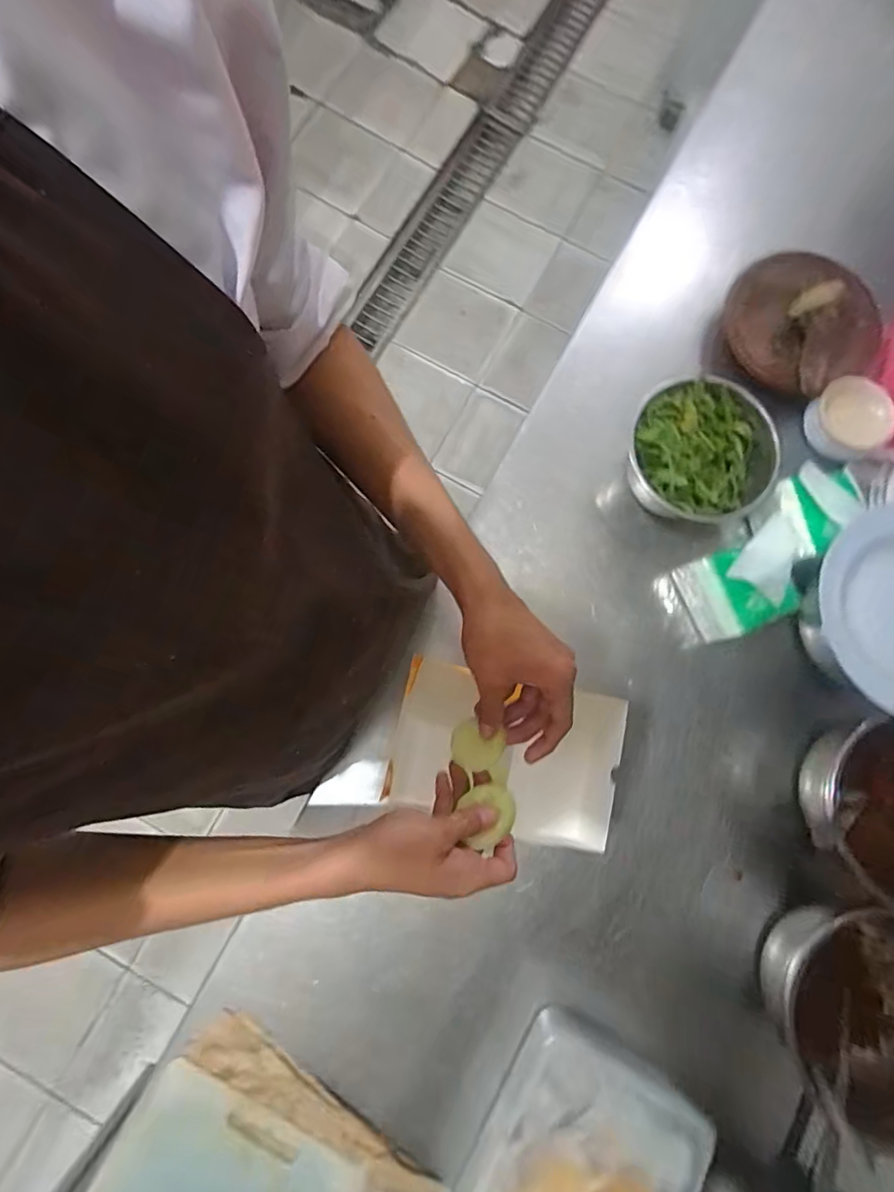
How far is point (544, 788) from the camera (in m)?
0.549
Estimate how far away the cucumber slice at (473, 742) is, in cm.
43.3
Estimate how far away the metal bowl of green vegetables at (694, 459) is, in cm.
63.6
